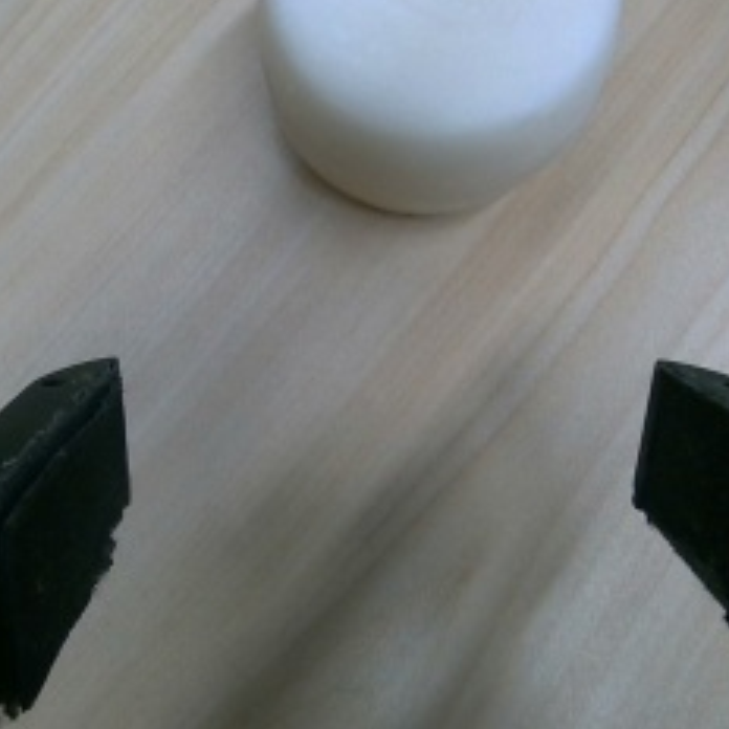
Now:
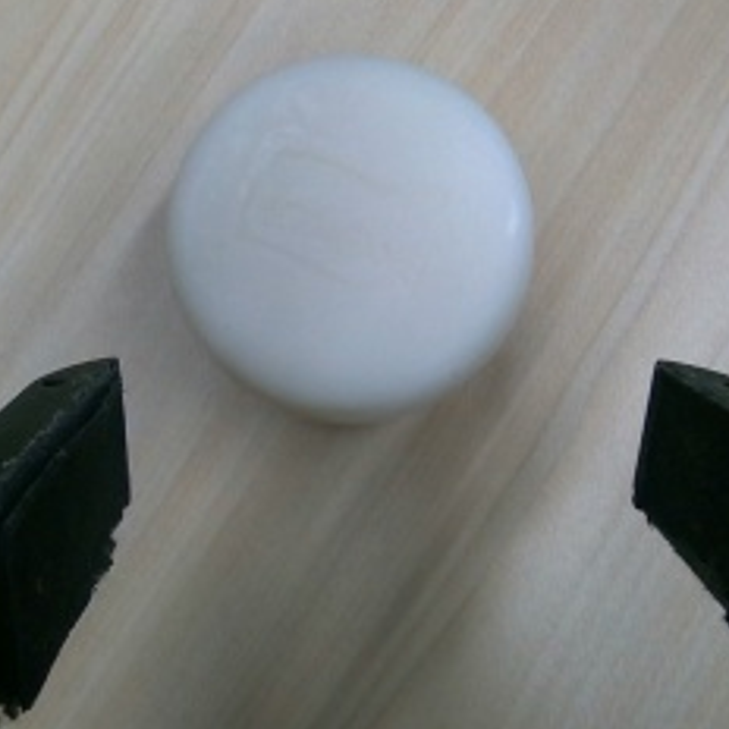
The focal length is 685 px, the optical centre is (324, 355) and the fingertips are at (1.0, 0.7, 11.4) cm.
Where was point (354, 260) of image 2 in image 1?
out of view
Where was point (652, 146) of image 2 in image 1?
[724, 7]
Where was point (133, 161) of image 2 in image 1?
out of view
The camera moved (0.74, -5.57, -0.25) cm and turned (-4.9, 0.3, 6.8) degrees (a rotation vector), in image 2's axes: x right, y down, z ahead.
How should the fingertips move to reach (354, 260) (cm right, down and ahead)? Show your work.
Match in image 1: out of view, so can't triangulate
Depth ≈ 11.2 cm
Right of the camera = (x - centre x) · depth / focal length = (354 - 324) · 11.2 / 685 = 0.5 cm
Down from the camera = (y - centre y) · depth / focal length = (260 - 355) · 11.2 / 685 = -1.6 cm
From the fingertips = (right, down, depth) - fingertips = (0.5, -1.6, 11.2) - (1.0, 0.7, 11.4) = (-0.5, -2.3, -0.2) cm
If I closed now, would that point be between the fingertips? no
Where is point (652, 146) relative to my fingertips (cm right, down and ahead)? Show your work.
Match in image 1: (724, 7)
Lens distortion: small
With the camera's turn undone = (724, 7) rotated by (4.9, -0.3, -6.8) degrees = (690, -117)
Shift in y = -117 - 146 = -263 px
Pixels from centre = -117 - 355 = -472 px
Depth = (focal length · move down - pixels from centre · move ahead) / shift = (685 · (-5.57) - (-472) · (-0.25)) / (-263) = (-3815.45 - 118) / (-263) = -3933.45 / (-263) = 15.0 cm
Right of the camera = (x - centre x) · depth / focal length = (652 - 324) · 15.0 / 685 = 7.2 cm
Down from the camera = (y - centre y) · depth / focal length = (146 - 355) · 15.0 / 685 = -4.6 cm
From the fingertips = (right, down, depth) - fingertips = (7.2, -4.6, 15.0) - (1.0, 0.7, 11.4) = (6.2, -5.3, 3.6) cm
If I closed now, would that point be between the fingertips? no
